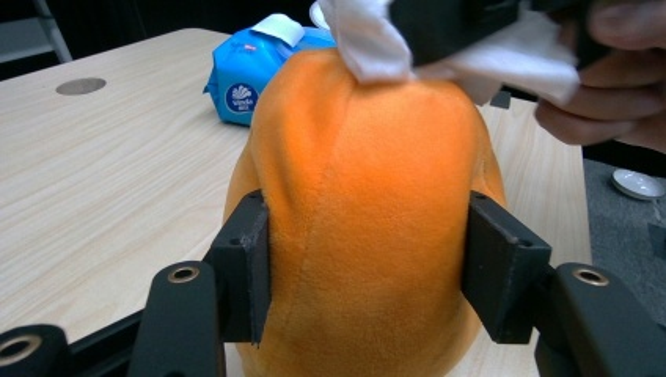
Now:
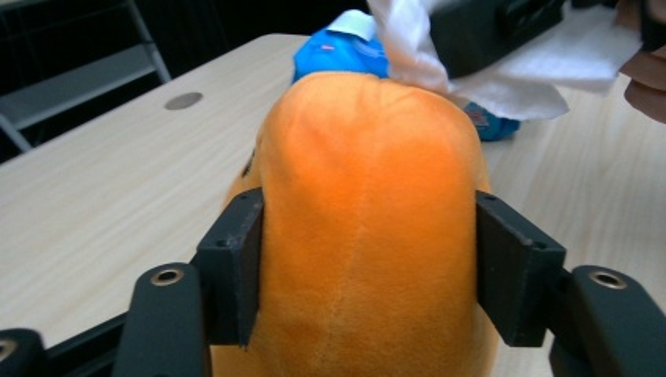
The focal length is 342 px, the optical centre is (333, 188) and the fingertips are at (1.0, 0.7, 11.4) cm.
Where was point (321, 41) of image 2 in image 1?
[243, 40]
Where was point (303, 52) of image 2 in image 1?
[223, 50]
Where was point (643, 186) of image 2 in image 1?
[524, 202]
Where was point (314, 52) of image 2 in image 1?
[236, 51]
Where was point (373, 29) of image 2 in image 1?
[297, 35]
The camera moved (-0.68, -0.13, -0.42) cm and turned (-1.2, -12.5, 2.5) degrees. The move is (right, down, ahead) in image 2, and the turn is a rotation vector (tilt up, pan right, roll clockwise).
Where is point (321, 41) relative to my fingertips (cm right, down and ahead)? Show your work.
Same point in image 1: (243, 40)
Lens distortion: small
With the camera's turn undone = (243, 40) rotated by (1.2, 12.5, -2.5) degrees = (313, 39)
Disparity in x = 313 - 321 = -8 px, too small to triangulate
Depth ≈ 31.9 cm
Right of the camera = (x - centre x) * depth / focal length = (321 - 333) * 31.9 / 342 = -1.1 cm
Down from the camera = (y - centre y) * depth / focal length = (41 - 188) * 31.9 / 342 = -13.7 cm
From the fingertips = (right, down, depth) - fingertips = (-1.1, -13.7, 31.9) - (1.0, 0.7, 11.4) = (-2.1, -14.4, 20.5) cm
Between the fingers? no
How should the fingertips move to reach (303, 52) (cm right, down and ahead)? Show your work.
Same point in image 1: (223, 50)
Lens distortion: small
With the camera's turn undone = (223, 50) rotated by (1.2, 12.5, -2.5) degrees = (295, 51)
Disparity in x = 295 - 303 = -8 px, too small to triangulate
Depth ≈ 31.9 cm
Right of the camera ≈ -2.7 cm
Down from the camera ≈ -12.8 cm
From the fingertips = (right, down, depth) - fingertips = (-2.7, -12.8, 31.9) - (1.0, 0.7, 11.4) = (-3.7, -13.5, 20.5) cm
Between the fingers? no
